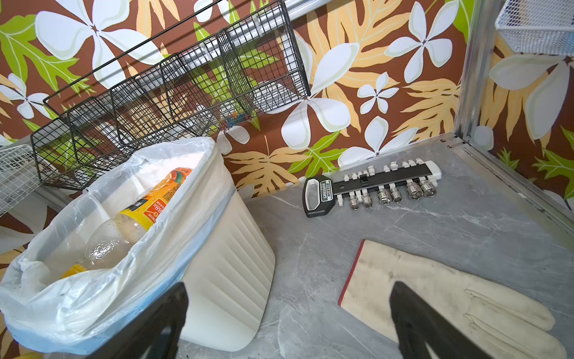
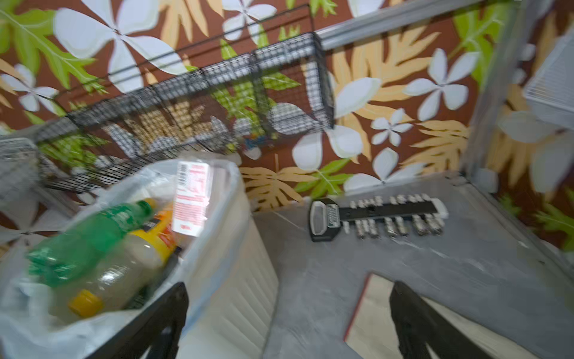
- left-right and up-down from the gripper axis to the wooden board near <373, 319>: 155 mm to the right; 280 mm down
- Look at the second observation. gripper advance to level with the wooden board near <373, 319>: 149 mm
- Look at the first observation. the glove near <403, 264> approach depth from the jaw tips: 184 mm
